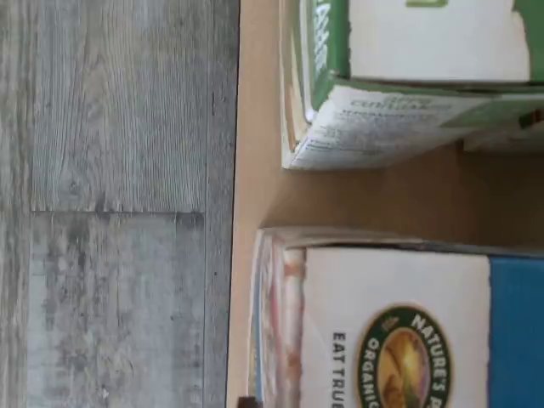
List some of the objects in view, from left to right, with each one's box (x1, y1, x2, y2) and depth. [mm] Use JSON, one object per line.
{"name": "white and blue cereal box", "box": [248, 231, 544, 408], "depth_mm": 113}
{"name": "green and white box", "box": [280, 0, 544, 169], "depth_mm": 116}

